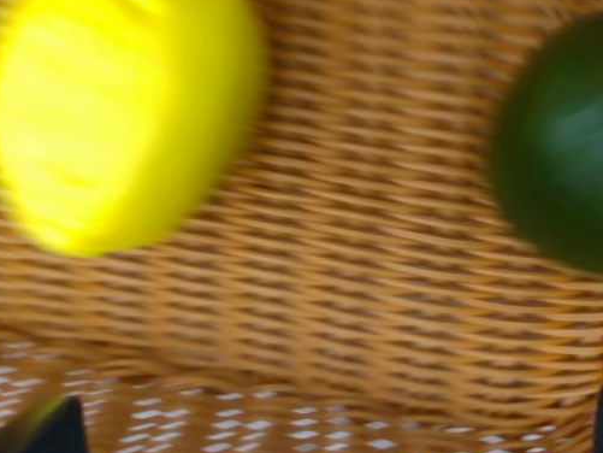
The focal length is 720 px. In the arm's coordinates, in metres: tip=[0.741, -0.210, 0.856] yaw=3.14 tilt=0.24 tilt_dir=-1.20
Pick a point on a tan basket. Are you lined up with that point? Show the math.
Tan basket: pixel (346, 352)
Spot straight below the gripper: (358, 283)
Gap right in the picture: about -0.005 m
Gap up in the picture: about -0.023 m
Picture right, in the arm's axes = (cos(yaw), sin(yaw)) = (cos(3.14), sin(3.14)) = (-1.000, 0.002)
Picture up, in the arm's axes = (-sin(yaw), cos(yaw)) = (-0.002, -1.000)
Move = gap right * picture right + gap up * picture up = -0.005 * (-1.000, 0.002) + (-0.023) * (-0.002, -1.000) = (0.005, 0.023) m
New position = tip + move = (0.741, -0.210) + (0.005, 0.023) = (0.746, -0.187) m
Length of the move = sqrt(0.005^2 + 0.023^2) = 0.024 m
Lined up (within 0.02 m)? 0.024 >= 0.02, so no
